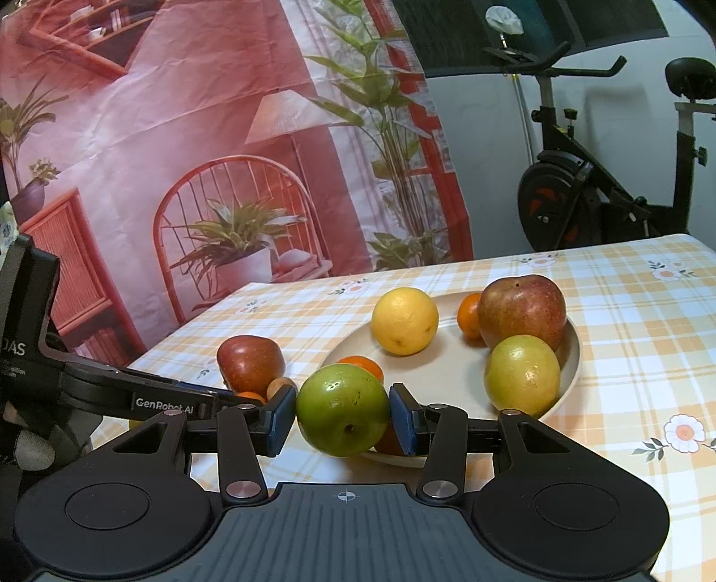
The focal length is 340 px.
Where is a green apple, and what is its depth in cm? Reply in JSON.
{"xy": [342, 408], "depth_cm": 12.3}
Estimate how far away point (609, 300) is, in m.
0.236
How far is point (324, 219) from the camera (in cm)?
84.0
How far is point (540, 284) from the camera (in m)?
0.189
